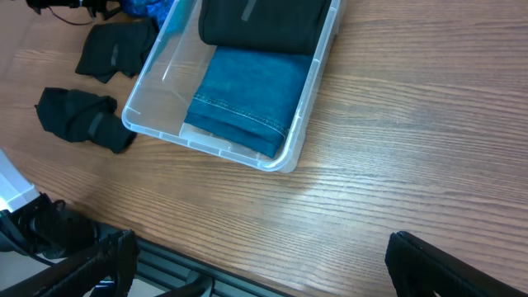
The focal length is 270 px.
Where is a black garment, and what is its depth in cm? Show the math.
Pixel: (76, 115)
Opposite edges: (80, 141), (92, 94)
Span in the image = √((92 - 80)² + (141 - 94)²) = 49 px
Actual span ≈ 10.6 cm
Depth = focal length × actual span / span in the image = 270 × 10.6 / 49 = 58.4 cm
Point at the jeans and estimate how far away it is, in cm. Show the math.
Pixel: (242, 107)
Opposite edges: (230, 140), (266, 52)
Span in the image = √((266 - 230)² + (140 - 52)²) = 95 px
Actual span ≈ 15.9 cm
Depth = focal length × actual span / span in the image = 270 × 15.9 / 95 = 45.2 cm
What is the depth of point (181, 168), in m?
0.514
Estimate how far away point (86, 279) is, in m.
0.068
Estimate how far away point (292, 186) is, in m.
0.441
